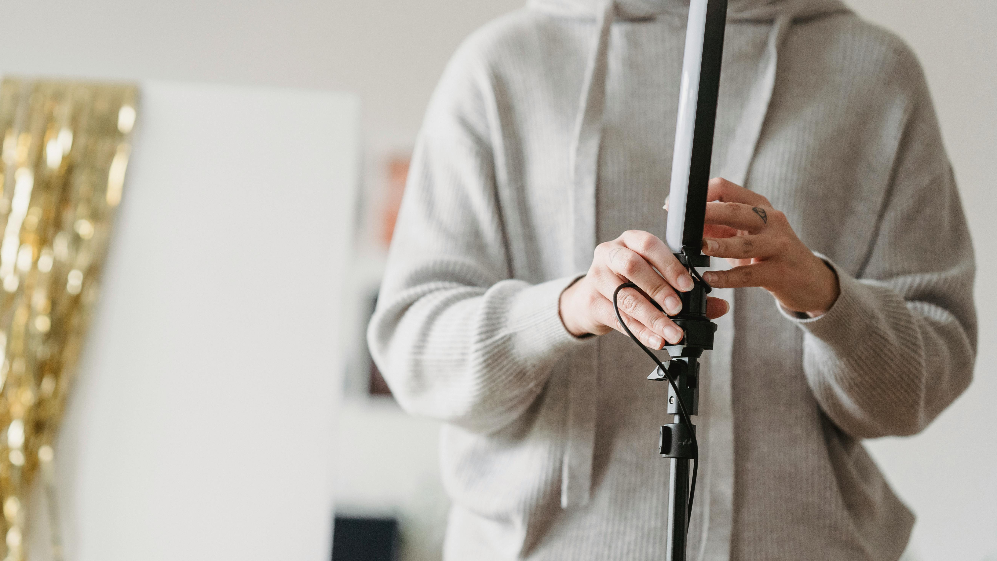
Between point column 863, row 419 and the black power cable near column 675, row 391, the more distant from the lens is point column 863, row 419.
Point column 785, row 48 sits 1.94 meters from the camera.
The depth of point column 469, row 188 is 1.90 meters.
